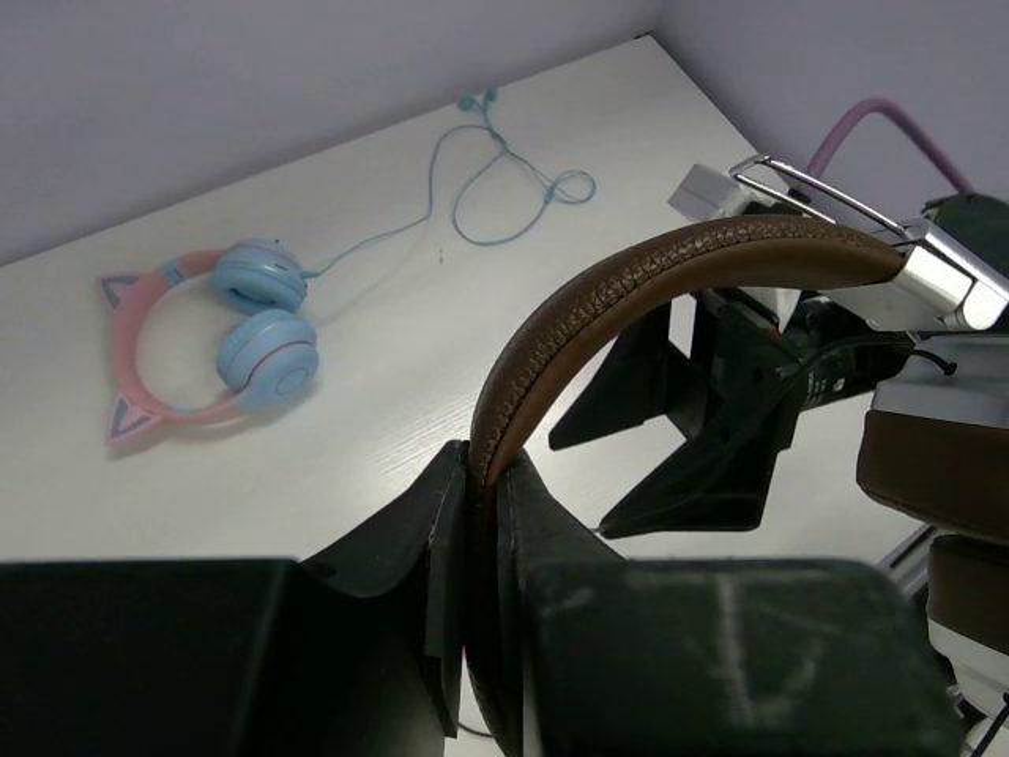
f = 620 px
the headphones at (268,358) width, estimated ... 17.7 centimetres.
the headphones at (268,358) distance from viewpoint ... 52.1 centimetres.
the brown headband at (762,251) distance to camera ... 12.4 centimetres.
